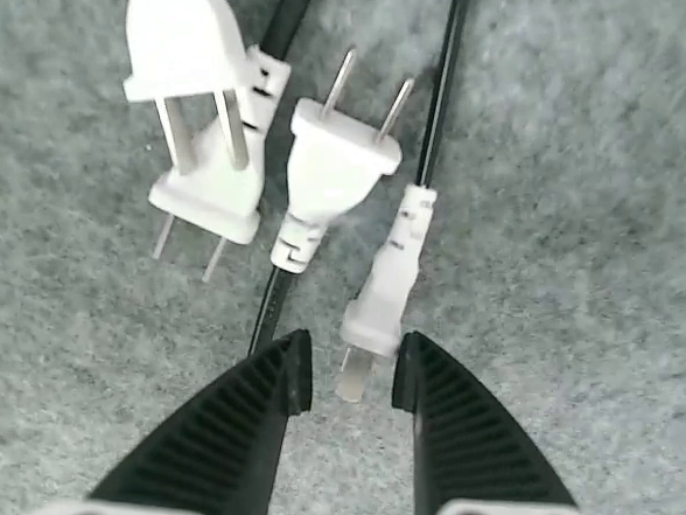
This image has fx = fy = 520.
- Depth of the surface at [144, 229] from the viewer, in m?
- Approximately 0.132 metres.
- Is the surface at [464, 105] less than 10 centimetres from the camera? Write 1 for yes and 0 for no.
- 0
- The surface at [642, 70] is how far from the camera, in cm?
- Approximately 11.8 centimetres.
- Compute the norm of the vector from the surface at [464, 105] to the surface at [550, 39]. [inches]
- Approximately 0.9 inches.
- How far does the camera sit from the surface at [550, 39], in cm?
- Approximately 11.6 centimetres.
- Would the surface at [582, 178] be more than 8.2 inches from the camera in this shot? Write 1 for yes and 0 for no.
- 0
